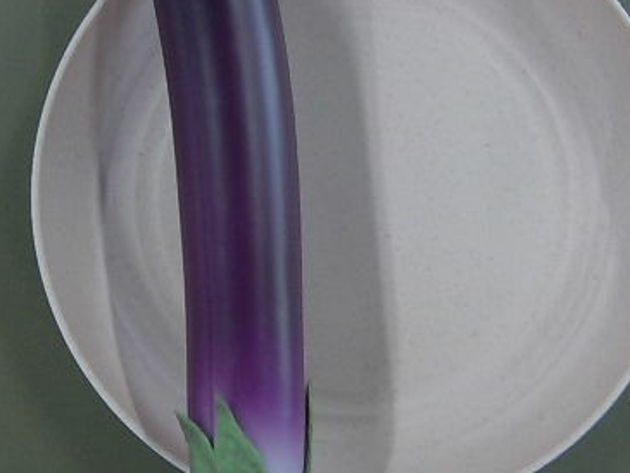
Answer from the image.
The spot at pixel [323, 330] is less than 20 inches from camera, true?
Yes.
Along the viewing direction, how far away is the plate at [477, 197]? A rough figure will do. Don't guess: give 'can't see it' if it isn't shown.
About 12 inches.
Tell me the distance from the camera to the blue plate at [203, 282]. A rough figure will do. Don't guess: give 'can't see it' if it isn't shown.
can't see it
